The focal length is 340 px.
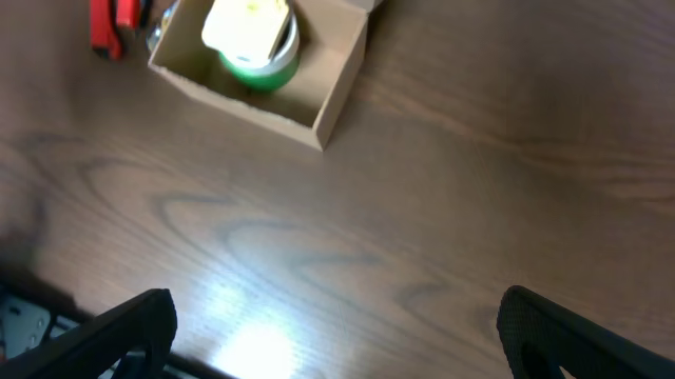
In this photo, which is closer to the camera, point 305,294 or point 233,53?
point 233,53

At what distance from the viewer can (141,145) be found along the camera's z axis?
1.467ft

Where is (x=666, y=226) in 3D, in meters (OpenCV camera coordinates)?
(0.399, 0.047, 0.408)

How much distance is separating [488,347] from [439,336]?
0.196 feet

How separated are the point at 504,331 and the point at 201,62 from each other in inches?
17.60

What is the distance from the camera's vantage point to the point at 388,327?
1.353ft

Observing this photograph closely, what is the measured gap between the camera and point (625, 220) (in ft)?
1.35

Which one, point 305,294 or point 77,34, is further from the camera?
point 77,34

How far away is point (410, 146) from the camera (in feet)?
1.42

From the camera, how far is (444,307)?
41.1cm

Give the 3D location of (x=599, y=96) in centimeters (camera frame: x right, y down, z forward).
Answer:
(33.4, -11.6, 42.6)

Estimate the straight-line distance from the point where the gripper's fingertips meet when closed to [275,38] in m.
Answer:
0.32

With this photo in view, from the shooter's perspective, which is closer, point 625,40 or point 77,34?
point 625,40

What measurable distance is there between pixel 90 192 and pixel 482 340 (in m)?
0.53

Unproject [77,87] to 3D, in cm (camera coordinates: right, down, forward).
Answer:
(-34.8, -13.6, 45.9)

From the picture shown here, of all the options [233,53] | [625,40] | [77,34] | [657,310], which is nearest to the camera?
[233,53]

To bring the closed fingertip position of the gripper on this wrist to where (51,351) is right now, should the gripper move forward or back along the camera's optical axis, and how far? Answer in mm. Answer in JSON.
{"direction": "back", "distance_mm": 34}

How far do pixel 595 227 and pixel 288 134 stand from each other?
1.281 ft

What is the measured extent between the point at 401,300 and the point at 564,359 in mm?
362

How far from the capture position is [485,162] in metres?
0.42

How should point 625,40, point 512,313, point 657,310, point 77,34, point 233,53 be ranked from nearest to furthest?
point 512,313 → point 233,53 → point 657,310 → point 625,40 → point 77,34

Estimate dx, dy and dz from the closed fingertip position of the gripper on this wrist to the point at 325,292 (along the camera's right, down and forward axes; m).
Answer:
(-0.011, 0.093, 0.325)

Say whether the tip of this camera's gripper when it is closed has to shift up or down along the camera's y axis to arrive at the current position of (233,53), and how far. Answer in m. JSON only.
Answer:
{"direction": "up", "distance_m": 0.174}

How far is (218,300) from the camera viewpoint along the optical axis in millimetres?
425

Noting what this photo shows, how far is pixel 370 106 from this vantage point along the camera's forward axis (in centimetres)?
43.8

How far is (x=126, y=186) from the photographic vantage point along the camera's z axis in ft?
1.45

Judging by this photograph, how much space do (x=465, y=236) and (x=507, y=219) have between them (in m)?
0.06
